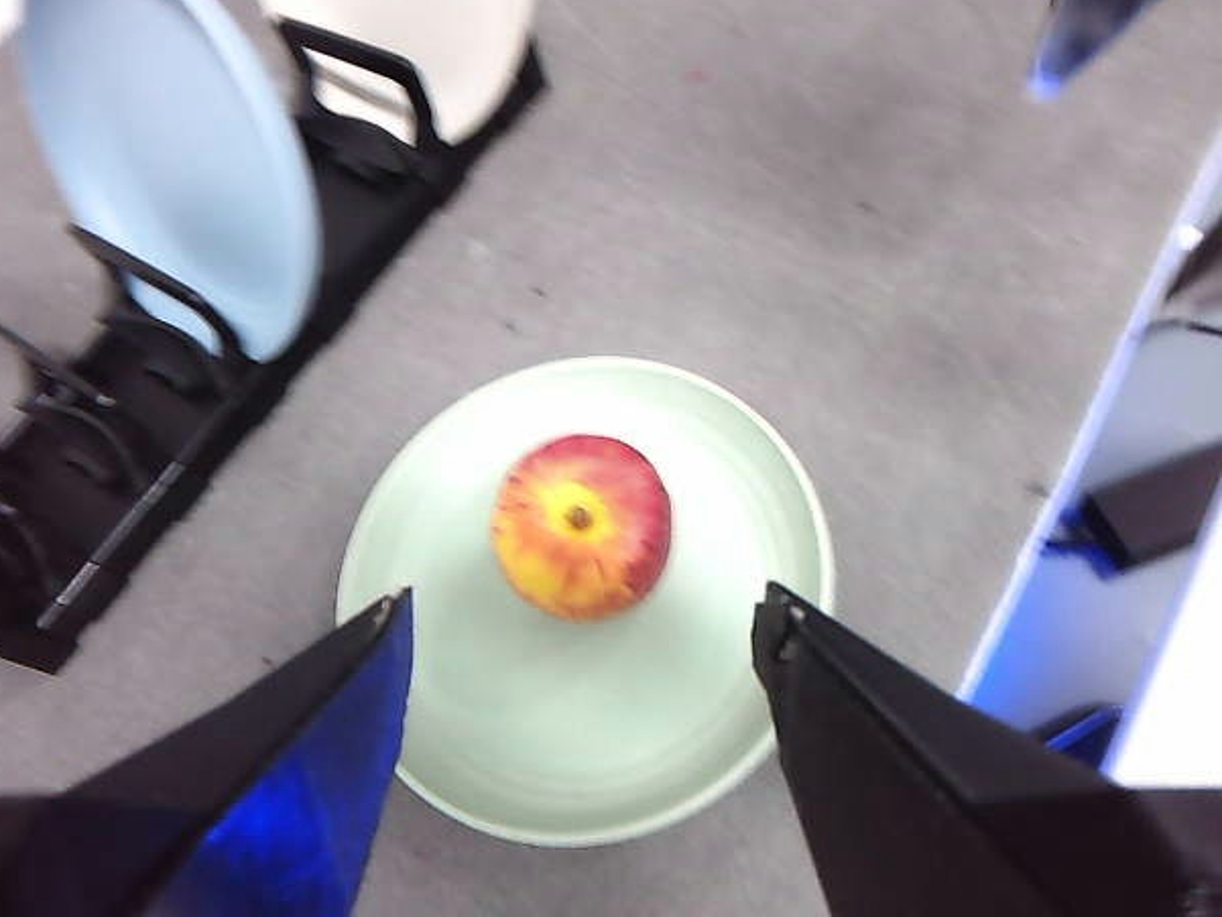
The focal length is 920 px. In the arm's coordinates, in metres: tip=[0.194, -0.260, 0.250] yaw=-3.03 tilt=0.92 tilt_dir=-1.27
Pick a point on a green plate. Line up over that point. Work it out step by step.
Green plate: pixel (556, 732)
Spot straight below the gripper: (747, 843)
Offset right in the image ≈ -0.071 m
Offset up in the image ≈ 0.041 m
Image right, in the arm's axes = (cos(yaw), sin(yaw)) = (cos(-3.03), sin(-3.03)) = (-0.994, -0.111)
Image up, in the arm's axes = (-sin(yaw), cos(yaw)) = (0.111, -0.994)
Move = offset right · image right + offset up · image up = -0.071 · (-0.994, -0.111) + 0.041 · (0.111, -0.994) = (0.075, -0.033) m
Goal = tip + move = (0.194, -0.260) + (0.075, -0.033) = (0.269, -0.293) m
Length of the move = √(0.075² + (-0.033)²) = 0.082 m
Lined up before moving (within 0.02 m)? 0.082 ≥ 0.02, so no
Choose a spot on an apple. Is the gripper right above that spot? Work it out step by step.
Apple: pixel (582, 509)
Spot straight below the gripper: (747, 843)
Offset right in the image ≈ -0.041 m
Offset up in the image ≈ 0.100 m
Image right, in the arm's axes = (cos(yaw), sin(yaw)) = (cos(-3.03), sin(-3.03)) = (-0.994, -0.111)
Image up, in the arm's axes = (-sin(yaw), cos(yaw)) = (0.111, -0.994)
Move = offset right · image right + offset up · image up = -0.041 · (-0.994, -0.111) + 0.100 · (0.111, -0.994) = (0.052, -0.095) m
Goal = tip + move = (0.194, -0.260) + (0.052, -0.095) = (0.246, -0.355) m
Length of the move = √(0.052² + (-0.095)²) = 0.108 m
Lined up (within 0.02 m)? 0.108 ≥ 0.02, so no
